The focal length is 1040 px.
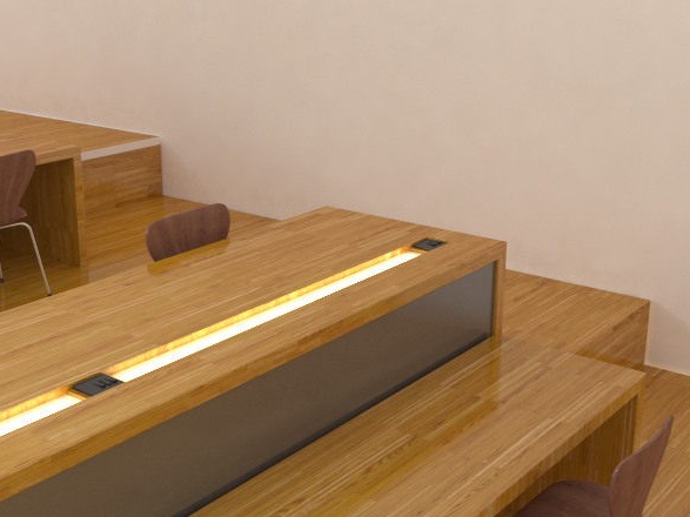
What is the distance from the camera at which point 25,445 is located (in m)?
2.09

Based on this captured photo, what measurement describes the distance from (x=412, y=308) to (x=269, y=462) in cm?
69

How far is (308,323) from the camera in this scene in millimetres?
2755

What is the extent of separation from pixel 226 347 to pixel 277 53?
340cm

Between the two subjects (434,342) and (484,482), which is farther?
(434,342)

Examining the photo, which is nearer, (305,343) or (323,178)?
(305,343)

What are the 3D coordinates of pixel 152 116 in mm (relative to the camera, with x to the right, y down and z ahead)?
(-1202, -883, 6439)

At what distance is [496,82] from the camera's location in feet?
16.3

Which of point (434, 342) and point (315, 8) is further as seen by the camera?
point (315, 8)

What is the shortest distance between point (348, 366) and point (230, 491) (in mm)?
525

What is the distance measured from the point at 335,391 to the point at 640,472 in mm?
808

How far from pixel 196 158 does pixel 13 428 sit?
4.20m

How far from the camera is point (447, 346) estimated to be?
332 cm

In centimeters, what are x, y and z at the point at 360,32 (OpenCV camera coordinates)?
(8, -117, 535)

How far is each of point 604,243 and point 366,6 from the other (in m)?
1.69

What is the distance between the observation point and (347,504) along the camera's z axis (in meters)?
2.49

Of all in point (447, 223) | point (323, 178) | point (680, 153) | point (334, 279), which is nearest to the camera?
point (334, 279)

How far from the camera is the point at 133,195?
634 centimetres

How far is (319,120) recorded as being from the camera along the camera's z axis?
18.5 feet

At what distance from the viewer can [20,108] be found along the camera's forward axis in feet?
23.7

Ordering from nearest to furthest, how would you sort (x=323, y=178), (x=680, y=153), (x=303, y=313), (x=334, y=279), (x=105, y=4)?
(x=303, y=313) → (x=334, y=279) → (x=680, y=153) → (x=323, y=178) → (x=105, y=4)

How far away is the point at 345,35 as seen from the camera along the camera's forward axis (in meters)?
5.42

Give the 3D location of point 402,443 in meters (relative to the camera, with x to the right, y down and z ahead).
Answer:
(0.15, 0.49, 2.79)
